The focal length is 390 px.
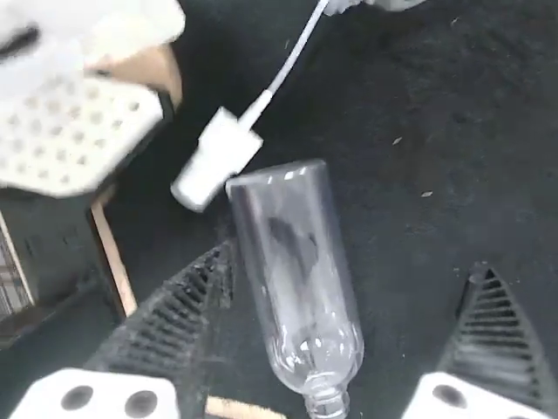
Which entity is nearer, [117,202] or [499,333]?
[499,333]

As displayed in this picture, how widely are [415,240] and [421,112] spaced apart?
0.059 meters

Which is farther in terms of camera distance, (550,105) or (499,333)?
(550,105)

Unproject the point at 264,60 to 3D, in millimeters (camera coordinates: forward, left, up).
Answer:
(177, 4, 65)

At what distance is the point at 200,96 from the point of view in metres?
0.179

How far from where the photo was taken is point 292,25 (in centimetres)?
17.6

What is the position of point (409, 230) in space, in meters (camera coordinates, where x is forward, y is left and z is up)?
(0.185, -0.063, -0.011)

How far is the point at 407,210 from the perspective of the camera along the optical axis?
184 millimetres

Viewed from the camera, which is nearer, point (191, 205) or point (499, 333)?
point (499, 333)

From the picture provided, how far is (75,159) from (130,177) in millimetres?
24

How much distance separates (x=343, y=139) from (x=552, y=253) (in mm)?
113

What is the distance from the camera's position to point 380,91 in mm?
179

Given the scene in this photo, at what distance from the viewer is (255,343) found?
189 mm

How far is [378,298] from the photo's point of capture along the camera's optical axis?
18.8cm

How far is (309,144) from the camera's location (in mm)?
181

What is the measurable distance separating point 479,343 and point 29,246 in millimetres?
190

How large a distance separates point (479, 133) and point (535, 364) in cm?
12.9

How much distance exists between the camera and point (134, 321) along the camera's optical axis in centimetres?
9.5

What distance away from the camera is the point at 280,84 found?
0.178 m

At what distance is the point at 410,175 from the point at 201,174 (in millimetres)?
95

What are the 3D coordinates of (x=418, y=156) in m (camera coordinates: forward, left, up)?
(0.182, -0.066, 0.023)
